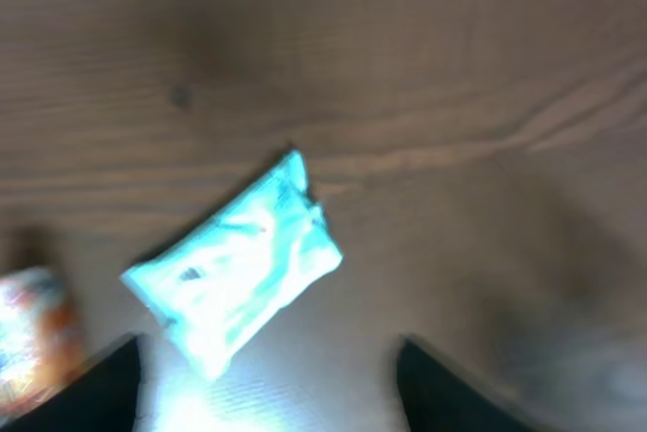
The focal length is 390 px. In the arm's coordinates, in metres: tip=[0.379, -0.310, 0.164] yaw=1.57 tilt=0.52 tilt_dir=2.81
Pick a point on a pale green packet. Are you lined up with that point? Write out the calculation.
Pale green packet: pixel (233, 274)
Going straight down, the gripper lands at: (220, 279)
Offset right in the picture ≈ 0.007 m
Offset up in the picture ≈ 0.003 m
Picture right, in the arm's axes = (cos(yaw), sin(yaw)) = (cos(1.57), sin(1.57)) = (0.001, 1.000)
Picture up, in the arm's axes = (-sin(yaw), cos(yaw)) = (-1.000, 0.001)
Move = offset right × picture right + offset up × picture up = 0.007 × (0.001, 1.000) + 0.003 × (-1.000, 0.001) = (-0.003, 0.007) m
Goal = tip + move = (0.379, -0.310) + (-0.003, 0.007) = (0.376, -0.303) m
Distance to move = √((-0.003)² + 0.007²) = 0.008 m
Lined up (within 0.02 m)? 0.008 < 0.02, so yes
